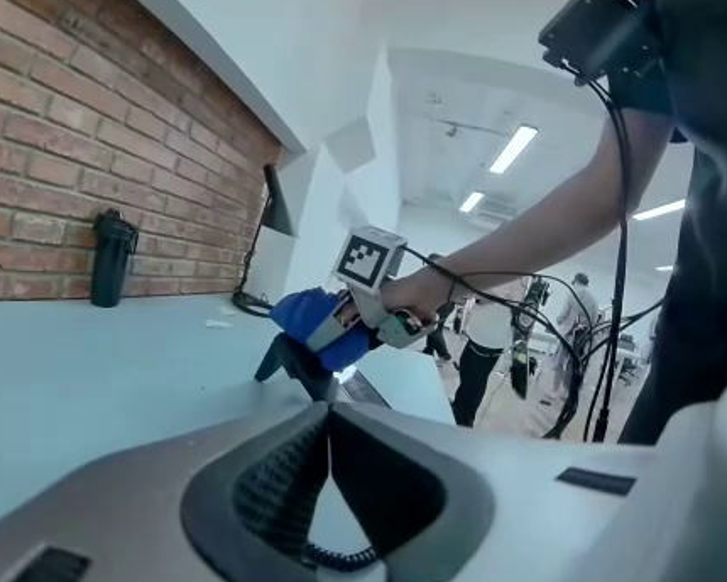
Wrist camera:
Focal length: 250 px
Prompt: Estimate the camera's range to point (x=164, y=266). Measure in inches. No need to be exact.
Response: 24 inches

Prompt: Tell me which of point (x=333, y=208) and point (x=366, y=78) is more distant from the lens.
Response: point (x=333, y=208)

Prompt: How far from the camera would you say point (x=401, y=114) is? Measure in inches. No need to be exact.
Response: 125 inches

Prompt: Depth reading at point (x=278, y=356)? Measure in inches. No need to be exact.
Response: 14 inches

